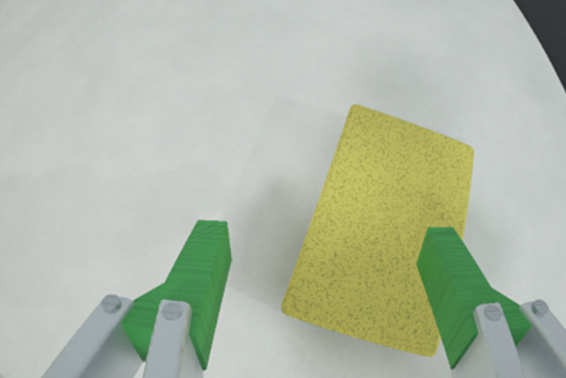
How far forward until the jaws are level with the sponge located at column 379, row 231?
3 cm
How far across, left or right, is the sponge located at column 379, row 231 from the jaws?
right: 2 cm
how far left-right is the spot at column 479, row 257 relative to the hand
right: 8 cm
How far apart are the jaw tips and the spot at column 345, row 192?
4 cm
